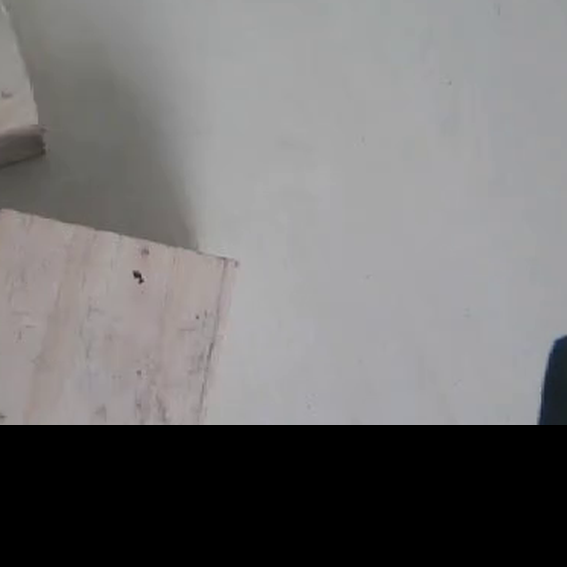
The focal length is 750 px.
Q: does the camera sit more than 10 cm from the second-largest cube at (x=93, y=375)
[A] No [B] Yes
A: [B]
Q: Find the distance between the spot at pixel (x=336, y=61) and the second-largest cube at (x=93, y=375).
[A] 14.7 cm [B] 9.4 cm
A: [A]
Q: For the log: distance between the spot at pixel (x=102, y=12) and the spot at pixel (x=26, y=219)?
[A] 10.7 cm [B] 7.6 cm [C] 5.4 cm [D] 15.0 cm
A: [A]
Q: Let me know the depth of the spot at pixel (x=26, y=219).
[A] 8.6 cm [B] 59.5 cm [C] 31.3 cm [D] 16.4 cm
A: [D]
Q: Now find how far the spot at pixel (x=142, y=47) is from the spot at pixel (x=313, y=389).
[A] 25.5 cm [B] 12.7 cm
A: [B]
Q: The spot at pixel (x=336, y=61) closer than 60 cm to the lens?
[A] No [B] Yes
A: [B]
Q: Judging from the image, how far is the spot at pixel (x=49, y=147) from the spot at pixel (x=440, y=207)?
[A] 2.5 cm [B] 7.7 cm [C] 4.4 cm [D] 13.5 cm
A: [D]
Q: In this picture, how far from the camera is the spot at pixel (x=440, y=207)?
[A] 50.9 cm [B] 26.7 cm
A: [B]
